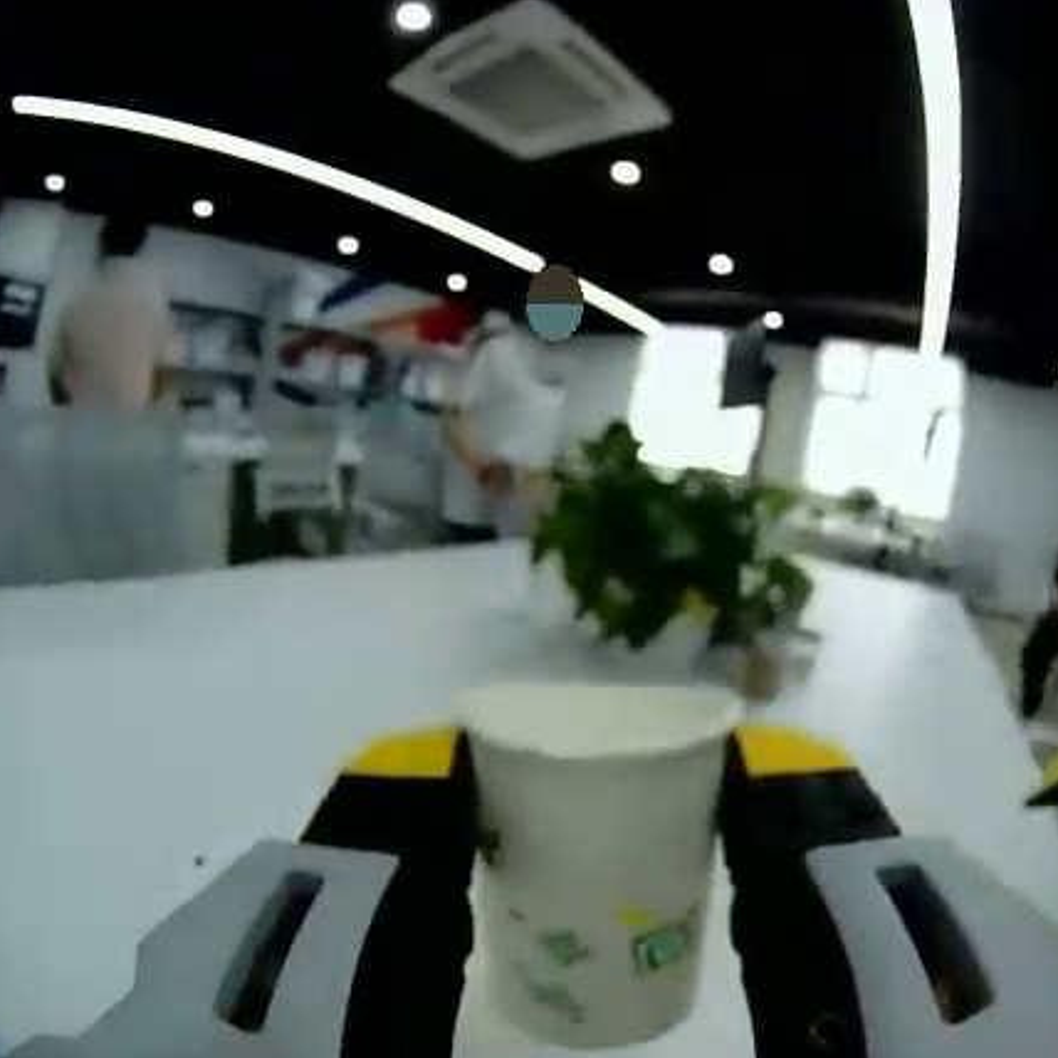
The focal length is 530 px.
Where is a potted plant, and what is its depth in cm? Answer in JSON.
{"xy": [653, 550], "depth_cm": 56.7}
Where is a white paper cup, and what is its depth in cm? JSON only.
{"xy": [596, 774], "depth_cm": 7.8}
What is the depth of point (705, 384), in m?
5.712
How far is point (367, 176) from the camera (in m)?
3.314
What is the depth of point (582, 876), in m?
0.079
